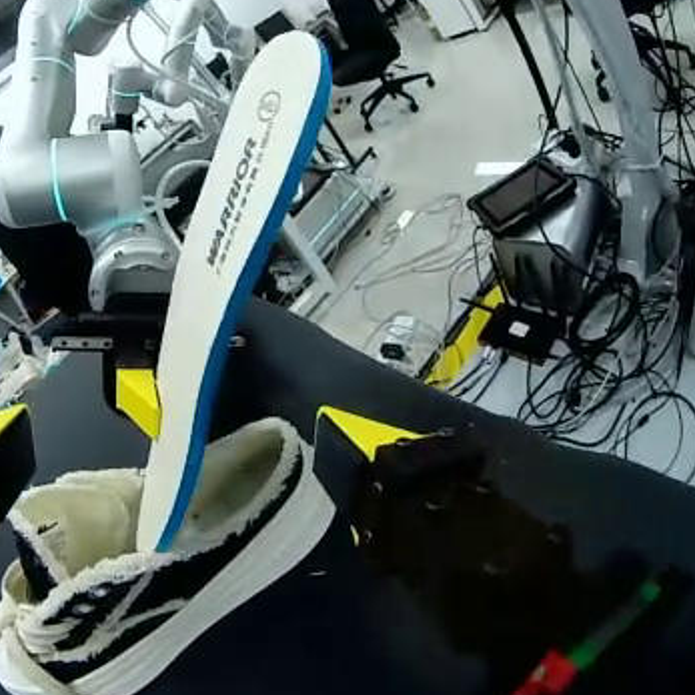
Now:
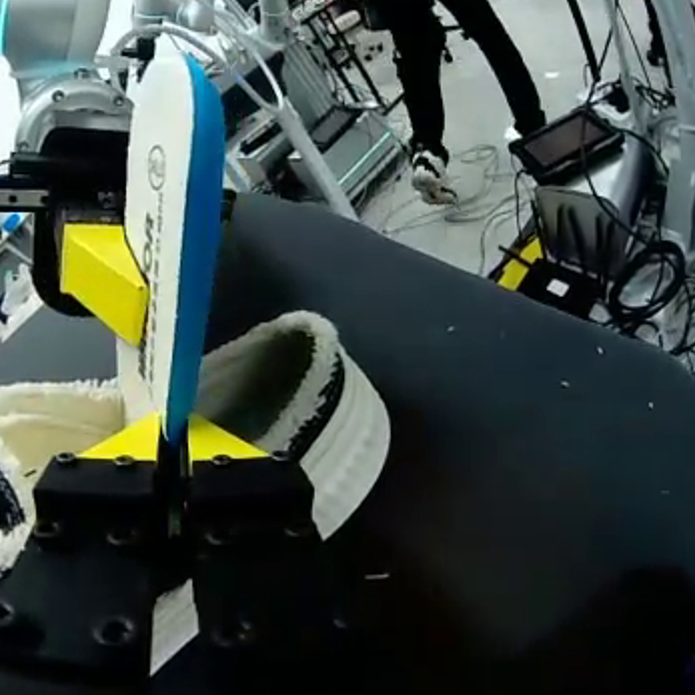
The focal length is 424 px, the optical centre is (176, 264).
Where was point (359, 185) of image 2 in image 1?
[330, 243]
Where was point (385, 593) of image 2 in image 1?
[320, 590]
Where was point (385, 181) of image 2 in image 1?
[356, 237]
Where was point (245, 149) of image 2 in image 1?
hidden
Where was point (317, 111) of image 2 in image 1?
hidden
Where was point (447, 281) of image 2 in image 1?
[368, 376]
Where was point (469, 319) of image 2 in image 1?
[379, 405]
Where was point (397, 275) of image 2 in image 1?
[333, 371]
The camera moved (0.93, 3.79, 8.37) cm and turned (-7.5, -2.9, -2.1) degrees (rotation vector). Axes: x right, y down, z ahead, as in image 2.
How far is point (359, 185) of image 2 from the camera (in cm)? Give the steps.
In image 1: (330, 243)
Lens distortion: too large to triangulate
Depth: about 162.1 cm
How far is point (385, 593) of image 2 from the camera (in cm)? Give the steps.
In image 1: (320, 590)
Lens distortion: too large to triangulate
Depth: about 9.0 cm
